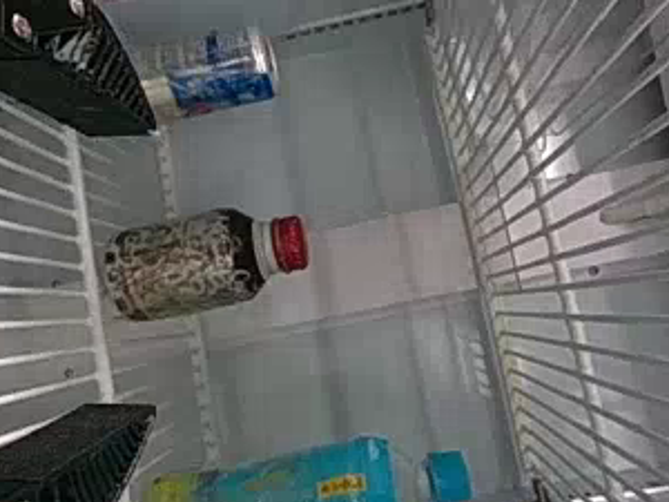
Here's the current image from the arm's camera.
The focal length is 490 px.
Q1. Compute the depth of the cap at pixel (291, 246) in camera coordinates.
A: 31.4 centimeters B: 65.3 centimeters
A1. A

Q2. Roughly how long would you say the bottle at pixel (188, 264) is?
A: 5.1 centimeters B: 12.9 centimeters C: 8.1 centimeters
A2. B

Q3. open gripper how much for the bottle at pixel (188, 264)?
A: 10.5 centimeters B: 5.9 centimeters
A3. B

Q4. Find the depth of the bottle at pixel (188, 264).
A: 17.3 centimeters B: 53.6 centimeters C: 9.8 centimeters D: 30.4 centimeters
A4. D

